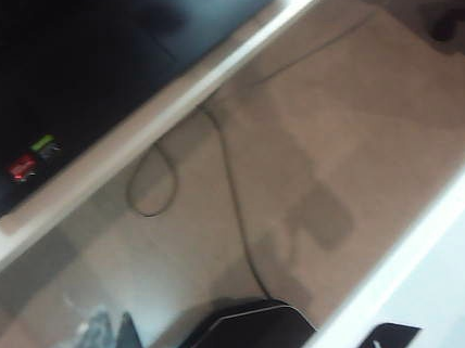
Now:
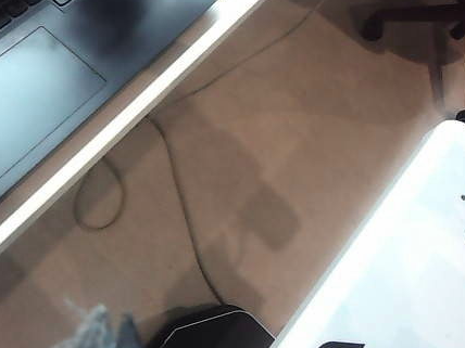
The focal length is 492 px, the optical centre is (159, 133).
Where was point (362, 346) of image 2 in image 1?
[418, 330]
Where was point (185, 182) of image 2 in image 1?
[237, 175]
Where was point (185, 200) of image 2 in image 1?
[236, 192]
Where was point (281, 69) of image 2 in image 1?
[343, 67]
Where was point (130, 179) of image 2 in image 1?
[183, 168]
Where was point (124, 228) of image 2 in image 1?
[175, 215]
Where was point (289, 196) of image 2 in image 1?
[344, 196]
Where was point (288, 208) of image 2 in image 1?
[342, 208]
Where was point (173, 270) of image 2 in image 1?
[221, 261]
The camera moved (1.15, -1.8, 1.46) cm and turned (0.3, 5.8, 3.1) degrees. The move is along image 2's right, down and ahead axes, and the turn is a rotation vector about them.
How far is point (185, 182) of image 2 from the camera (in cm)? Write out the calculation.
Same point in image 1: (237, 175)
Lens distortion: small
With the camera's turn undone = (237, 175) rotated by (-0.3, -5.8, -3.1) degrees = (189, 174)
Parallax in y = 174 − 182 = -8 px, too small to triangulate
Depth ≈ 121.0 cm
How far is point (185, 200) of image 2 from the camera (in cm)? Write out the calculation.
Same point in image 1: (236, 192)
Lens distortion: small
With the camera's turn undone = (236, 192) rotated by (-0.3, -5.8, -3.1) degrees = (189, 191)
Parallax in y = 191 − 200 = -9 px, too small to triangulate
Depth ≈ 119.1 cm
